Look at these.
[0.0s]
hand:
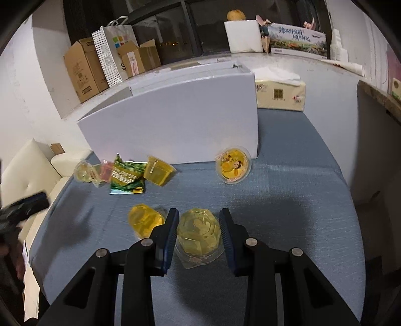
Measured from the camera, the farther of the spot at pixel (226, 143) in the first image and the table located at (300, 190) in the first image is the spot at pixel (226, 143) in the first image.
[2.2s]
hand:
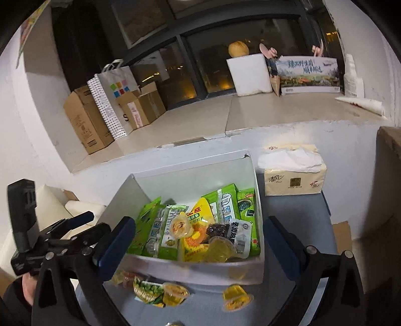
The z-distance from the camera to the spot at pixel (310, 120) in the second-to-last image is 37 centimeters.
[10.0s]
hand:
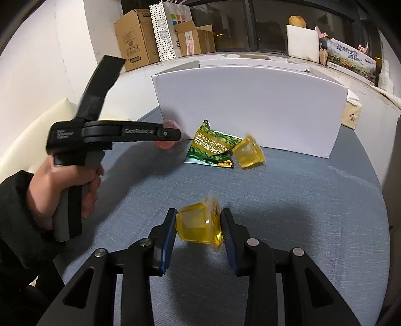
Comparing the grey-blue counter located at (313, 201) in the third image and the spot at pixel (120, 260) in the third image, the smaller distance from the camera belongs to the spot at pixel (120, 260) in the third image.
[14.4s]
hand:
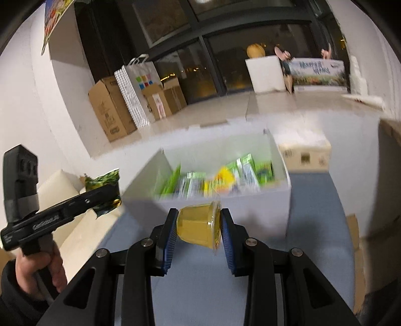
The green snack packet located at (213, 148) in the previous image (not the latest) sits 20 centimeters from the camera.
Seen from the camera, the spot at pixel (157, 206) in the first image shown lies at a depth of 19 centimeters.
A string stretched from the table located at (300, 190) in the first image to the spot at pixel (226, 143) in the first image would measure 12 centimeters.
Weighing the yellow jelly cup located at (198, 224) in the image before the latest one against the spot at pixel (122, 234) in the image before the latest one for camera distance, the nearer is the yellow jelly cup located at (198, 224) in the image before the latest one.
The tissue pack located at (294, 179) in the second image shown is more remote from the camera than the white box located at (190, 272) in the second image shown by 10 centimeters.
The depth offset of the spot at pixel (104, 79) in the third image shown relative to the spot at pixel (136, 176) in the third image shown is -10 centimeters.
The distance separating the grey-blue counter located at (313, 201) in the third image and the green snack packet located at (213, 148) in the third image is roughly 15 centimeters.
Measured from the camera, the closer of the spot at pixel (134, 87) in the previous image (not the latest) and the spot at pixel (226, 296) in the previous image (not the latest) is the spot at pixel (226, 296) in the previous image (not the latest).
